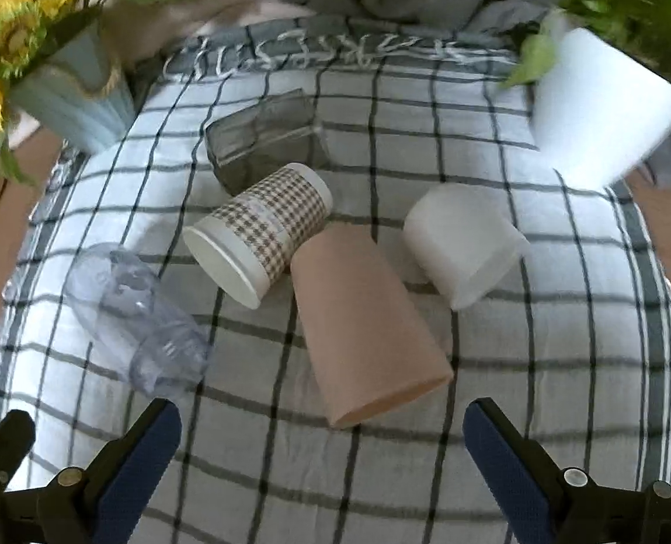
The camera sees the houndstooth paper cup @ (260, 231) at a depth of 21.9 centimetres.
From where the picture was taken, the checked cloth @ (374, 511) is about 19.3 centimetres away.
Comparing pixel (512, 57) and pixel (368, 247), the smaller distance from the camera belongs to pixel (368, 247).
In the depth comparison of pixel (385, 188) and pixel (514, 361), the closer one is pixel (514, 361).
